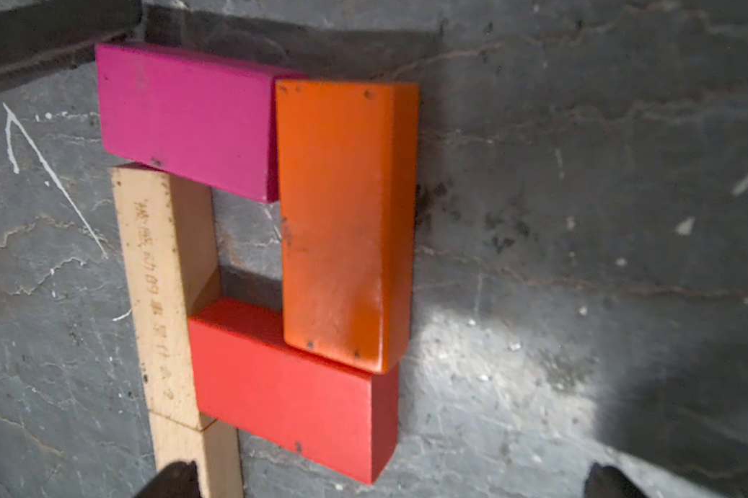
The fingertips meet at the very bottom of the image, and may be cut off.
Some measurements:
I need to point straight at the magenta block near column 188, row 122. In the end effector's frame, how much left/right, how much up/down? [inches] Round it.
left 2 and up 2

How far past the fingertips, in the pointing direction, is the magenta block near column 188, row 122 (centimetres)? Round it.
5

